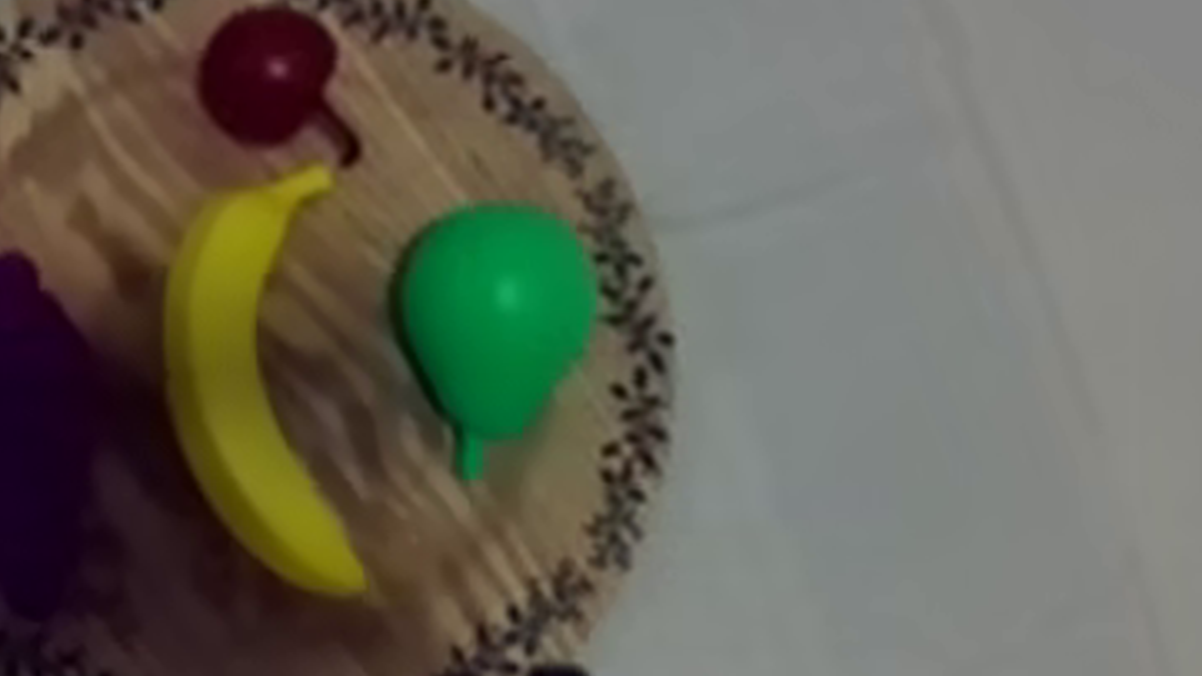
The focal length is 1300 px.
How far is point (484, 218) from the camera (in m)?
0.41
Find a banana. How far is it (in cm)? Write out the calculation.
Position in the image: (244, 381)
Edges: (241, 187), (273, 572)
Apparent size = sqrt((273 - 241)^2 + (572 - 187)^2) = 386 px
True size: about 12.5 cm
Distance from the camera = focal length * true size / apparent size = 1300 * 12.5 / 386 = 42.1 cm
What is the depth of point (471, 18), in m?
0.46
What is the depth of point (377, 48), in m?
0.45
